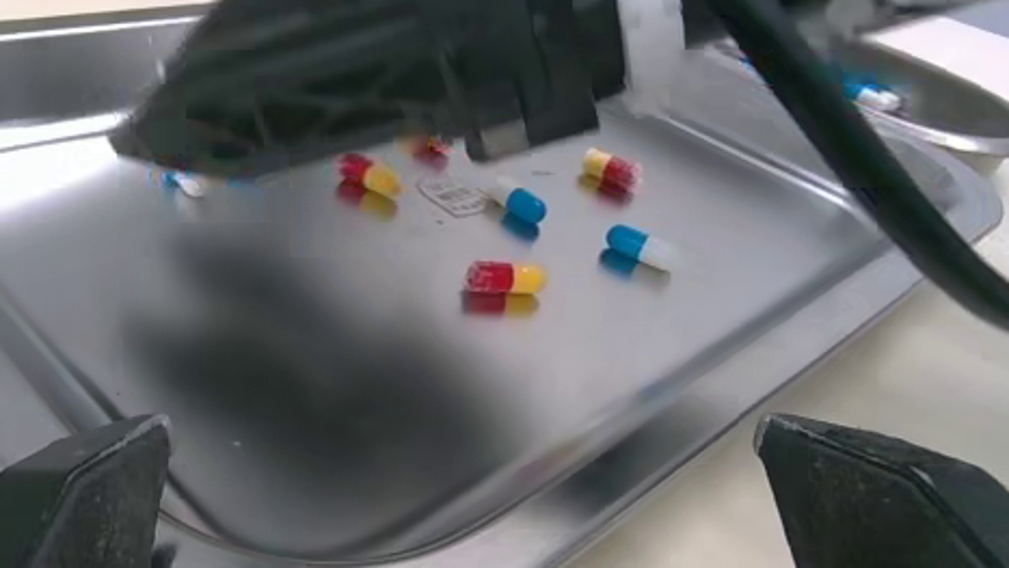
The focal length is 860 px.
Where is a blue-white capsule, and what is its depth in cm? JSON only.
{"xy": [625, 240], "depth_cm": 23.2}
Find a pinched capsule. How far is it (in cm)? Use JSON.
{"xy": [487, 279], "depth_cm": 20.5}
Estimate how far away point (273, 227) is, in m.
0.213
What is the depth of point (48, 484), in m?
0.075
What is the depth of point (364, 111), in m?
0.156
